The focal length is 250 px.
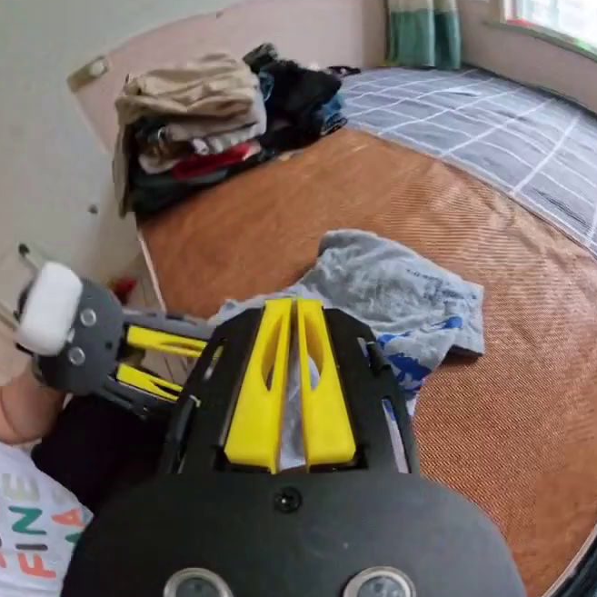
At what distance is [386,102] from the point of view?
85.1 centimetres

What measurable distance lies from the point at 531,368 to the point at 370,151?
24.77 inches

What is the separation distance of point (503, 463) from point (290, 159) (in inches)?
31.79

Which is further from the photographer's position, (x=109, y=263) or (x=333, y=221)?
(x=109, y=263)

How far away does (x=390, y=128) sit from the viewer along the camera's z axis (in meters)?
0.679

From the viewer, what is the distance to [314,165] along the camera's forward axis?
2.059 ft

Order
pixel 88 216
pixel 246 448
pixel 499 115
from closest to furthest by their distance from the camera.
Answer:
1. pixel 246 448
2. pixel 499 115
3. pixel 88 216

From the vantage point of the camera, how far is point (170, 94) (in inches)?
16.98

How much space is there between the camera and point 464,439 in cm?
24.2

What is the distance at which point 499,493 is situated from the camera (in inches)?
7.44

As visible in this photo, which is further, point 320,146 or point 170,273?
point 320,146

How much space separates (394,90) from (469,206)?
971mm

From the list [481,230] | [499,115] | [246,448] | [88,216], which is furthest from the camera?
[88,216]

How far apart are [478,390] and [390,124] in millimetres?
813

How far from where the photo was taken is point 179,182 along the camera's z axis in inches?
24.27

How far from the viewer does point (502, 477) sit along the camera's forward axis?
0.199m

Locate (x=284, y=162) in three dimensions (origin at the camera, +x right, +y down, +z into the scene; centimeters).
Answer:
(-4.0, -38.6, 67.1)

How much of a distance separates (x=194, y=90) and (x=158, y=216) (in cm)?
36.8

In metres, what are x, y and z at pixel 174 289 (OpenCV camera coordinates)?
(-0.255, -0.020, 0.494)

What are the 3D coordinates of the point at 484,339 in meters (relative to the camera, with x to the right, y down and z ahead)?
(0.263, 0.056, 0.302)

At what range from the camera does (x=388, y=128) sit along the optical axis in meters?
0.681

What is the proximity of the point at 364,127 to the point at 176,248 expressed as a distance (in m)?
0.679

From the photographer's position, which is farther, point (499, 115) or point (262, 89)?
point (499, 115)
